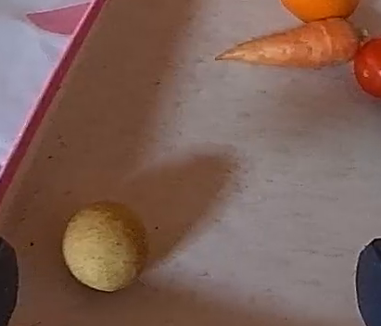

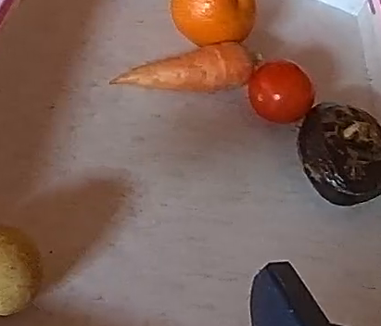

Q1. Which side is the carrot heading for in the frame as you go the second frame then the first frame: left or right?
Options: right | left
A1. right

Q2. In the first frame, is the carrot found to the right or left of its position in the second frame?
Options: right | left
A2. right

